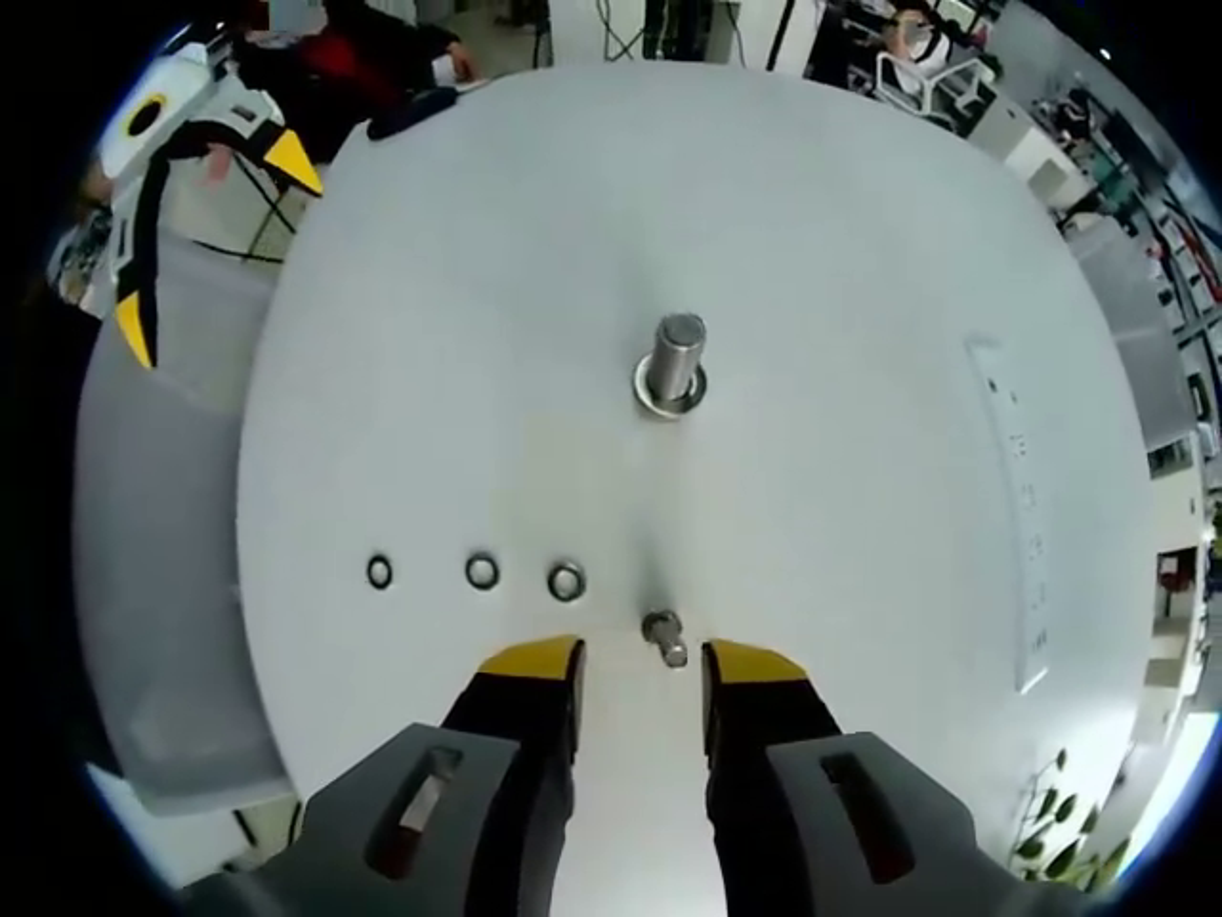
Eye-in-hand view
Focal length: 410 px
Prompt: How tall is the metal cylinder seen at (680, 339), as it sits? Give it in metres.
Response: approx. 0.066 meters

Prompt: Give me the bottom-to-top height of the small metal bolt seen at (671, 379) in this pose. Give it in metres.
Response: approx. 0.066 meters

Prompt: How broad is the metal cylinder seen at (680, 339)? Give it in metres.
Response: approx. 0.020 meters

